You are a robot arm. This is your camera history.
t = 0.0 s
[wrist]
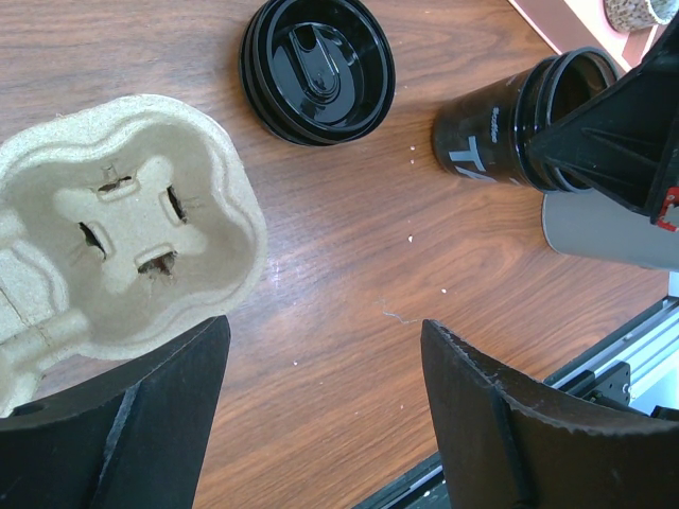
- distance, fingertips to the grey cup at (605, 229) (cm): 34.8
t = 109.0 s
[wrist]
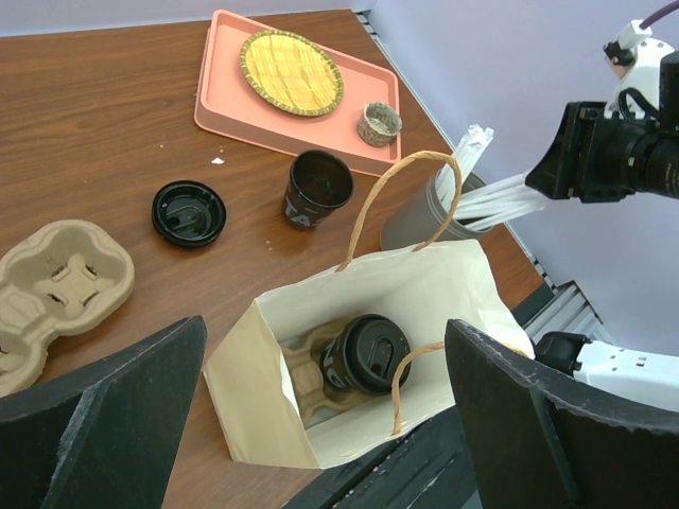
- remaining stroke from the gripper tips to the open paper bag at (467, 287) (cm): 15.2
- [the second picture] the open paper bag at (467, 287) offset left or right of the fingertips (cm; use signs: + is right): +12.1
